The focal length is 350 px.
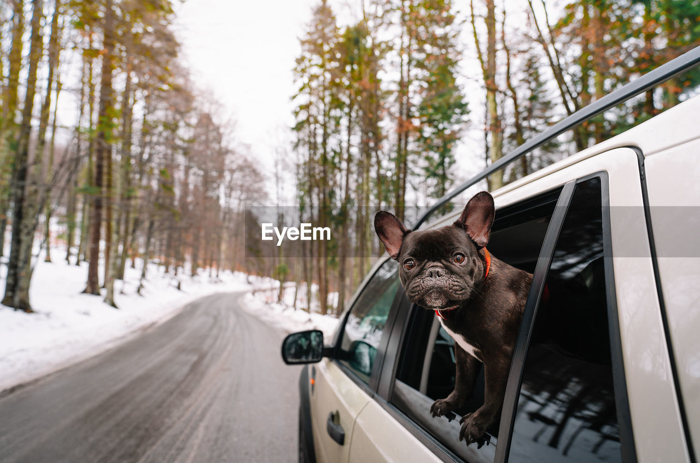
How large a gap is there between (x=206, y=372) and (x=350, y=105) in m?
11.3

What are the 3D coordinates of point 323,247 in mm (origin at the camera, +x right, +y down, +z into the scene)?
(-1219, 742, 16172)

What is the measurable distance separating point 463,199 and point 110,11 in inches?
404

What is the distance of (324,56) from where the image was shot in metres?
14.4

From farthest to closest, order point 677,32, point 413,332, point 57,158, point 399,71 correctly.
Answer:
1. point 57,158
2. point 399,71
3. point 677,32
4. point 413,332

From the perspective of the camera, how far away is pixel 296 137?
19812 millimetres

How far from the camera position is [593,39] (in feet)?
23.0

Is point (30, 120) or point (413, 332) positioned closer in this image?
point (413, 332)

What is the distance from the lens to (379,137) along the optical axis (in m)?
12.0

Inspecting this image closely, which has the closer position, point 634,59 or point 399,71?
point 634,59

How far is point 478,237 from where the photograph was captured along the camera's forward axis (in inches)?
40.5

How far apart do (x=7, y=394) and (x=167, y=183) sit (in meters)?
15.0

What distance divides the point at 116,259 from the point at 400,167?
13.7m

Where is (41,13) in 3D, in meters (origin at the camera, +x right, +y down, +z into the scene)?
(-7.41, -5.23, 8.45)

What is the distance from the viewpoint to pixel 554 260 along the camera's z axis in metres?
0.95

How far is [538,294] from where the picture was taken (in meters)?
0.94

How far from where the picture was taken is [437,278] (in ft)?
2.95

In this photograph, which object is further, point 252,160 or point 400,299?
point 252,160

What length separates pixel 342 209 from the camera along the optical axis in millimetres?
16656

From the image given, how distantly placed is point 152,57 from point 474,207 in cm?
958

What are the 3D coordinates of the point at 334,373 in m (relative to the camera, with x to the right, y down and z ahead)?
(-0.11, 0.99, 2.46)

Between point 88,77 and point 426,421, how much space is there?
18078 millimetres

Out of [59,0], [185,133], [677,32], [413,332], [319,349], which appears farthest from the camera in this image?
[185,133]
